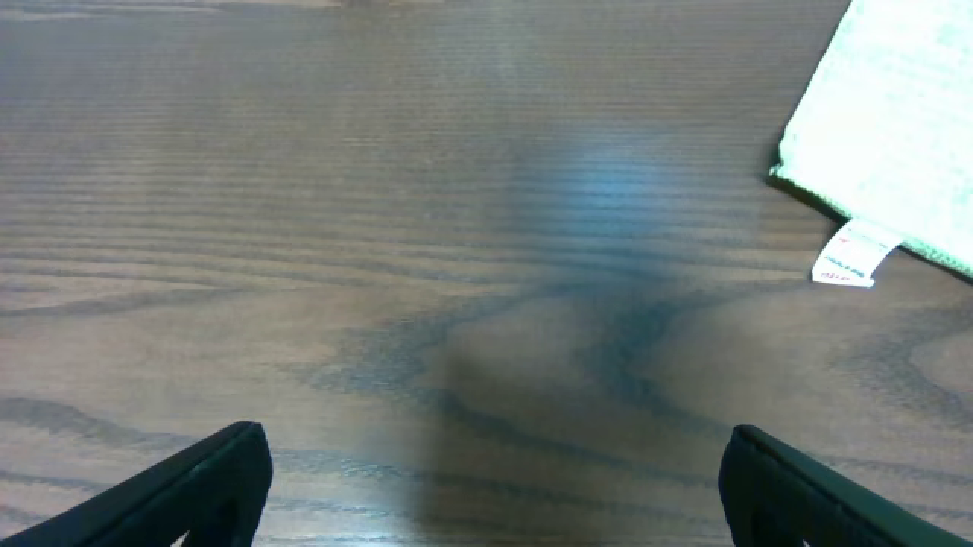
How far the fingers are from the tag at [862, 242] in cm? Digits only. 20.7
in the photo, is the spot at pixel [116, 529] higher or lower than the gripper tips lower
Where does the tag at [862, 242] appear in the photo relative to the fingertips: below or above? above
